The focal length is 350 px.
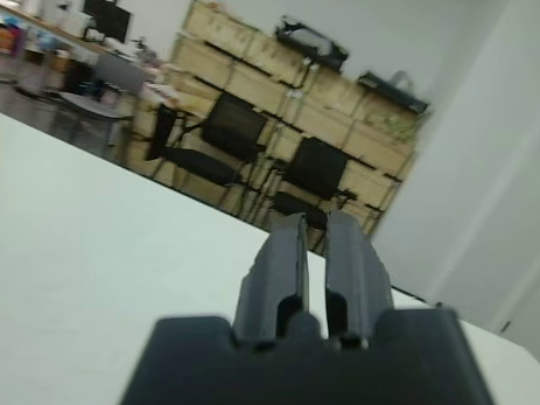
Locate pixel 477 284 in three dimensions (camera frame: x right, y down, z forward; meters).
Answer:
(1.683, 0.658, 2.585)

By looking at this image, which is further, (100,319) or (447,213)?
(447,213)

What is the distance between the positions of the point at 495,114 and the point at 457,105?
28.6cm

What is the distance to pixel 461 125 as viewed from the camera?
2544 mm

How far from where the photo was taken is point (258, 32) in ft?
9.544

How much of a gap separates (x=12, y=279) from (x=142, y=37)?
164.83 inches

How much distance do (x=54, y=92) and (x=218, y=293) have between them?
13.369 feet

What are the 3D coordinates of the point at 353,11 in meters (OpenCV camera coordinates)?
(0.727, -1.636, 3.056)

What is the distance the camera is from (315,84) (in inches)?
112.61

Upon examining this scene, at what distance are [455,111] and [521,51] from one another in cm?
60.3

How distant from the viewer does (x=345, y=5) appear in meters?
3.053

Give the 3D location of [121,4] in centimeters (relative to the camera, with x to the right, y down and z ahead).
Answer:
(-148.5, -200.5, 391.5)

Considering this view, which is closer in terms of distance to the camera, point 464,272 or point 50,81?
point 464,272

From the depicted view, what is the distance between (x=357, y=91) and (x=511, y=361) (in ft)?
8.550

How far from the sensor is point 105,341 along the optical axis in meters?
0.251

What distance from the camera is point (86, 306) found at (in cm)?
28.0

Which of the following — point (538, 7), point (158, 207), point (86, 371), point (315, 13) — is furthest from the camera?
point (315, 13)

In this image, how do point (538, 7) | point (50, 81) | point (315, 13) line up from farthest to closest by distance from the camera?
point (50, 81) → point (315, 13) → point (538, 7)

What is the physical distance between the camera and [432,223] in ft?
8.714

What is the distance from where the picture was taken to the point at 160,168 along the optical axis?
107.47 inches

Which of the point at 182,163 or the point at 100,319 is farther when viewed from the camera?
the point at 182,163

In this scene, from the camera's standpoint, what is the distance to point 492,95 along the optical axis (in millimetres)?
2473

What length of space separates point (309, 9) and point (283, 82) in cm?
70.7
